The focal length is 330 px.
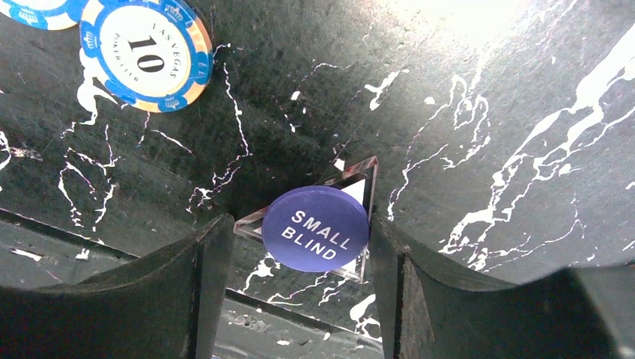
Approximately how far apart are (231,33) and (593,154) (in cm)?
15.3

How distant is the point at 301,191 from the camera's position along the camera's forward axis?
12.8 cm

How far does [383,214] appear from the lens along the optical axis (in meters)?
0.151

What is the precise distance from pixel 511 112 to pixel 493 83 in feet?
0.051

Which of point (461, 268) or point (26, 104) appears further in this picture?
point (26, 104)

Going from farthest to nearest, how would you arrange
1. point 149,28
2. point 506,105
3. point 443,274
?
point 506,105
point 149,28
point 443,274

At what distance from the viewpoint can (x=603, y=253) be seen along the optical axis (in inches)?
6.65

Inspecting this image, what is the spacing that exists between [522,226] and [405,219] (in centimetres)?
5.9

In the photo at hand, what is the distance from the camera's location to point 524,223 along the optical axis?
0.156 m

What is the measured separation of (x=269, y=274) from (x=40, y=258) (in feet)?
0.390

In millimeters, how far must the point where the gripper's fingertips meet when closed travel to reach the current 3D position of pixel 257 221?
20

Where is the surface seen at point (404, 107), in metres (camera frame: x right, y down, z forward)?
(0.033, -0.029, 0.124)

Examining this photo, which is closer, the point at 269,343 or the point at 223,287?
the point at 223,287

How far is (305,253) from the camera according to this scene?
5.60 inches

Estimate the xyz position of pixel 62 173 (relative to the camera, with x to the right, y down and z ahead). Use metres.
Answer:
(-0.109, -0.004, 0.136)

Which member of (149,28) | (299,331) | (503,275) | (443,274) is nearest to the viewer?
(443,274)

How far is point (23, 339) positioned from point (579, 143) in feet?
0.584

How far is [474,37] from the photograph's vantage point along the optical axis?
0.110 metres

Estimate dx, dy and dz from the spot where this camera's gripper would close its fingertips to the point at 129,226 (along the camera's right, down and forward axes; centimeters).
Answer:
(-8.1, 0.3, 0.3)

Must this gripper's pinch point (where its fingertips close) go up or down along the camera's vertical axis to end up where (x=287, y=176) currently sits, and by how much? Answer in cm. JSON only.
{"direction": "up", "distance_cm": 2.0}

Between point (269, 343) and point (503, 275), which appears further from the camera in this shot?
point (269, 343)

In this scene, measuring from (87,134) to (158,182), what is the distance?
3.2 centimetres

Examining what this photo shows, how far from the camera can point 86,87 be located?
0.384ft

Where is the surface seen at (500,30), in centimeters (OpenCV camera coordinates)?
(6.2, -5.2, 10.9)

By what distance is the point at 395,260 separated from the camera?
0.327ft

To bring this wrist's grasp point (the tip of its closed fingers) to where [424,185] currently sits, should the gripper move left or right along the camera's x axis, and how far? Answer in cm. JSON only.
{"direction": "right", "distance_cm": 5.5}

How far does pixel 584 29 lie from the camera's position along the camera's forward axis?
109 mm
